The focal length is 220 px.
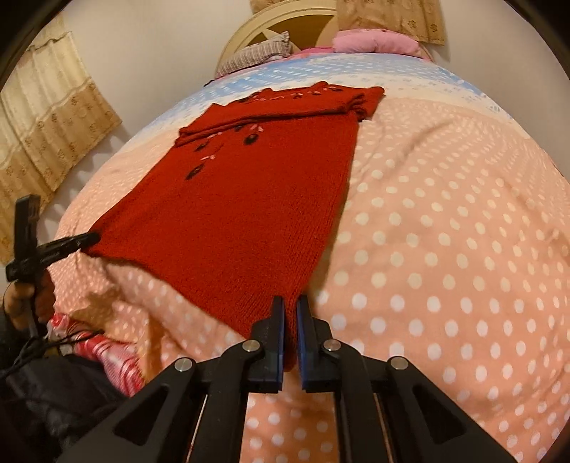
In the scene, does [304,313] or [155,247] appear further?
[155,247]

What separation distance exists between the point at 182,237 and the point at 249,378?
0.547 ft

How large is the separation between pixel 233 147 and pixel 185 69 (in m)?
2.481

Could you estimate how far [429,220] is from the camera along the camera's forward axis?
0.472 feet

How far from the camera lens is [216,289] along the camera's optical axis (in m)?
0.154

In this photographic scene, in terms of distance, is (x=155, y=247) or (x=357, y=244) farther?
(x=155, y=247)

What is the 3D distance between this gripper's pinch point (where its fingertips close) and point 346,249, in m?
0.058

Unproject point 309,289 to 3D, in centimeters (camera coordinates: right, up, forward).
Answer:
(1.5, -2.8, 14.5)

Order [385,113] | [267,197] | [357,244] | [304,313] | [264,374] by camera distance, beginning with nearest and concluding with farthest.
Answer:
[264,374], [304,313], [357,244], [267,197], [385,113]

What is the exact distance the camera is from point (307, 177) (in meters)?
0.194

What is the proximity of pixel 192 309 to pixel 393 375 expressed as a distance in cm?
14.2

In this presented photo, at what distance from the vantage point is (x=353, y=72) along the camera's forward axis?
0.491 metres

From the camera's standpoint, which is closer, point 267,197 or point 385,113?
point 267,197

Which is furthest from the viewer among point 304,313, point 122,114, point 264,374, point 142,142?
point 122,114

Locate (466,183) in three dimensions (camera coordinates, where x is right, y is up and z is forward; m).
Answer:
(0.170, 0.060, 0.153)

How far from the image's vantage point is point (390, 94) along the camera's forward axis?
1.091ft

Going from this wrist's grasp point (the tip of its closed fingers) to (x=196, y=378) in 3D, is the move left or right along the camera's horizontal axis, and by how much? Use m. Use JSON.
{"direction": "left", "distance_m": 0.033}

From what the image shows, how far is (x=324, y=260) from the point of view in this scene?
153 millimetres

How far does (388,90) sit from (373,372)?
1.644 ft

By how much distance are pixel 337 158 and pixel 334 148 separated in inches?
0.82

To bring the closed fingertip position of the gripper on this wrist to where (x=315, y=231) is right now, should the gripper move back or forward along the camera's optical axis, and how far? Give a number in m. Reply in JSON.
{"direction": "forward", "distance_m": 0.026}

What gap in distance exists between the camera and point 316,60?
2.622ft

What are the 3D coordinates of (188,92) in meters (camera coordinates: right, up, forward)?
(-1.127, 1.765, 1.886)

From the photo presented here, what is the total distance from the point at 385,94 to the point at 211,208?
404 millimetres

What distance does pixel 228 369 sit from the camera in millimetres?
65

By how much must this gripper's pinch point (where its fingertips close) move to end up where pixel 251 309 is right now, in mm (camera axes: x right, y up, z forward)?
(-24, -3, 7)

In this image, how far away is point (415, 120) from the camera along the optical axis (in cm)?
24.4
